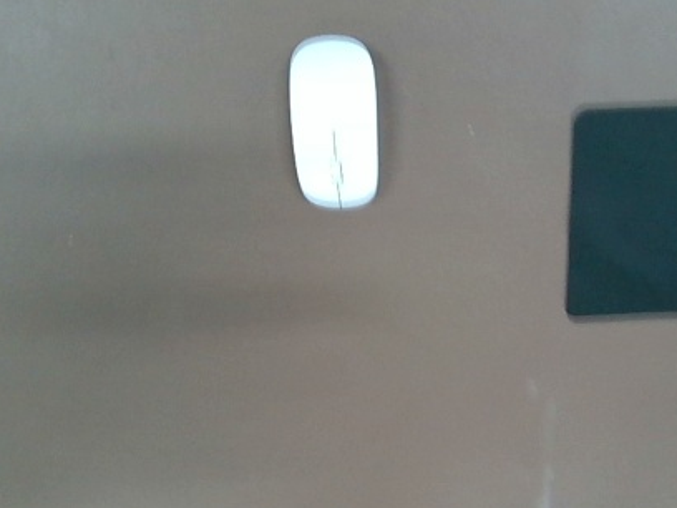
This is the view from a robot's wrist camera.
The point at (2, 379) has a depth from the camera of 552 millimetres.
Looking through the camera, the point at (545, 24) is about 422 millimetres away.
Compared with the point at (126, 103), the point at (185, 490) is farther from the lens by 105 millimetres.
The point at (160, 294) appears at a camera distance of 514 millimetres.
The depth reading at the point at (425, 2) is 427 millimetres.
